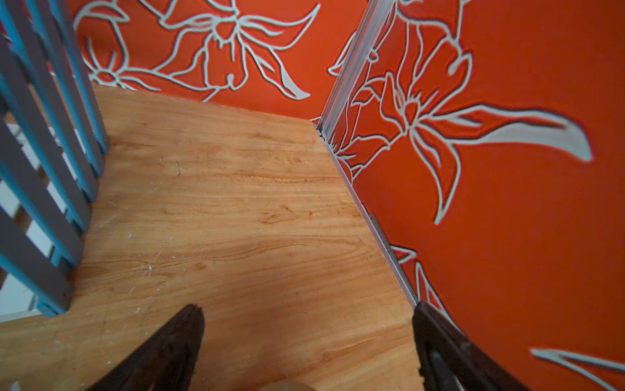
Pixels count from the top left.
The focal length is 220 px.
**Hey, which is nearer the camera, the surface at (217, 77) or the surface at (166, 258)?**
surface at (166, 258)

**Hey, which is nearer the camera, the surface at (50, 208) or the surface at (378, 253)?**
surface at (50, 208)

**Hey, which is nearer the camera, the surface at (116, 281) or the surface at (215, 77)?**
surface at (116, 281)

